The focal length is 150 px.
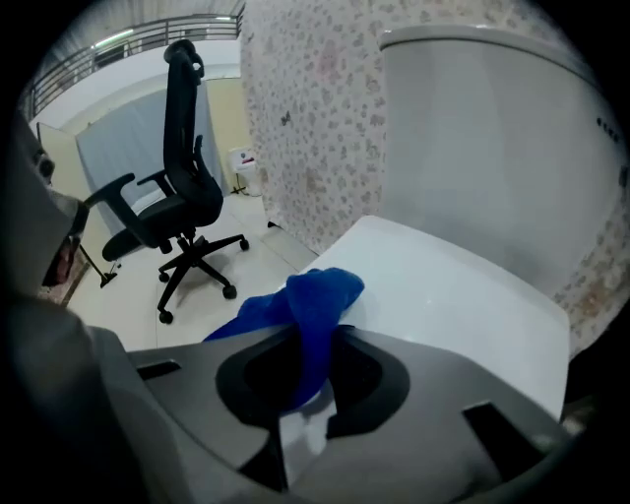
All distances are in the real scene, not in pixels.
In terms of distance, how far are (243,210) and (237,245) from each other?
0.65 metres

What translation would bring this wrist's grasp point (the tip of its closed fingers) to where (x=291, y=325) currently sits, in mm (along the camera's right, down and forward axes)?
(-9, -5, -19)

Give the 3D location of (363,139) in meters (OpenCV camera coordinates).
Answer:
(0.143, -0.341, 0.384)

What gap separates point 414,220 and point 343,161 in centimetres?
39.4

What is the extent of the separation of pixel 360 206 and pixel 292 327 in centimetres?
51.5

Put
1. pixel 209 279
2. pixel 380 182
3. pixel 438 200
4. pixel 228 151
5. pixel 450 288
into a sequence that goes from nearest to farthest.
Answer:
pixel 450 288 → pixel 438 200 → pixel 380 182 → pixel 209 279 → pixel 228 151

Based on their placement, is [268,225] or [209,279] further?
[268,225]

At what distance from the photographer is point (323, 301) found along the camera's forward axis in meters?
0.09

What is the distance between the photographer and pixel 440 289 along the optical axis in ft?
0.40

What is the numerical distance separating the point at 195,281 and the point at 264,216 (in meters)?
0.78

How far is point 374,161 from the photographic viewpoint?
399 mm

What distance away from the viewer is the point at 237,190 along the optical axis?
1.96m

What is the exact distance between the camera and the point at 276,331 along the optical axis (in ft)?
0.26

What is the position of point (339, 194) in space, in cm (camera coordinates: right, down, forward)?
(8.9, -22.5, 57.5)

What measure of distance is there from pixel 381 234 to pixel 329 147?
1.568 ft

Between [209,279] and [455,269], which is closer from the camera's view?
[455,269]

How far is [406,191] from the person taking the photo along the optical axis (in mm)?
194

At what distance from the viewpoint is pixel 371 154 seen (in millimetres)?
393

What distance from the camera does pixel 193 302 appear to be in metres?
0.60

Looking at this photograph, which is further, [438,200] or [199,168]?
[199,168]

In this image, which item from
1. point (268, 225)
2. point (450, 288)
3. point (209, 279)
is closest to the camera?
point (450, 288)

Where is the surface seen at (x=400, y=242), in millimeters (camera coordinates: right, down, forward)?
(104, -9, 171)

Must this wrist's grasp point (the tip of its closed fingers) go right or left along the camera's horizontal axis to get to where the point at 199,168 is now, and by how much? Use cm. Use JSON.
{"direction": "left", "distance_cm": 49.8}

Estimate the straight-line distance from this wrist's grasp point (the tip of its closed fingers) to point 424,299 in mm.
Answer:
111

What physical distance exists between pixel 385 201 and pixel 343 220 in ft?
1.31

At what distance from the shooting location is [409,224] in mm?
213

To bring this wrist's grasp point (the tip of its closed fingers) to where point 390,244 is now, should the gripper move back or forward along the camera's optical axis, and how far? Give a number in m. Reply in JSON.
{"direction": "forward", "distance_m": 0.067}
